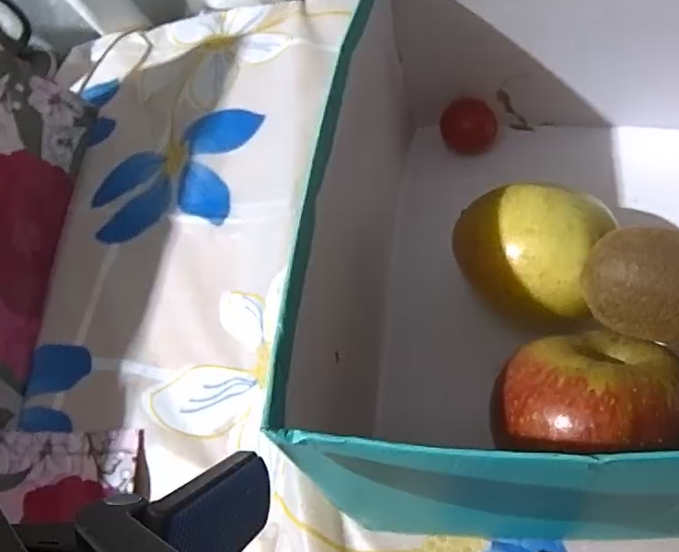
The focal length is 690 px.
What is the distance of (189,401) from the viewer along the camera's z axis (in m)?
0.298

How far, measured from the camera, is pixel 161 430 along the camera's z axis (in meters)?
0.293

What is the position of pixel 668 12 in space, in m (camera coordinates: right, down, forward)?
(0.137, -0.117, 0.258)

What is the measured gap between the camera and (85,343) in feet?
1.083

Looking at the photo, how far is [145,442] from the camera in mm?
292

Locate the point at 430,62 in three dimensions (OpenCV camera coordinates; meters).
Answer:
(0.040, -0.101, 0.313)

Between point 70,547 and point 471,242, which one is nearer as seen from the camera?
point 70,547

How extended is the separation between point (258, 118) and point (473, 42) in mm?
136

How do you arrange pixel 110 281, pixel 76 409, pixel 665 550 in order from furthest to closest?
1. pixel 110 281
2. pixel 76 409
3. pixel 665 550

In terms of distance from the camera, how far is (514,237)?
0.782 ft

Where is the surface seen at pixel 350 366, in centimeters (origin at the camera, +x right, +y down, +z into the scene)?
(0.3, 3.2, 24.3)

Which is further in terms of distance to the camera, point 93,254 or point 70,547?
point 93,254

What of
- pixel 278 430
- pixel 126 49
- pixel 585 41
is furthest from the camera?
pixel 126 49

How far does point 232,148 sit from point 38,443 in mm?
186

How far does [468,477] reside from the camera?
0.536ft

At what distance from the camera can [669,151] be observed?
0.310m

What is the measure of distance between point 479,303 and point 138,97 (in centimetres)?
26.3

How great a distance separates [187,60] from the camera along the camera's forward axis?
429mm

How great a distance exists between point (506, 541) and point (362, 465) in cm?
10.1

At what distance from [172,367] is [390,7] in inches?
7.36

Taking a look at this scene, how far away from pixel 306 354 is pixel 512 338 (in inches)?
4.60

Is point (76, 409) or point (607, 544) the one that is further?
point (76, 409)

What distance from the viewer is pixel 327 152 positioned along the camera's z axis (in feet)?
0.714
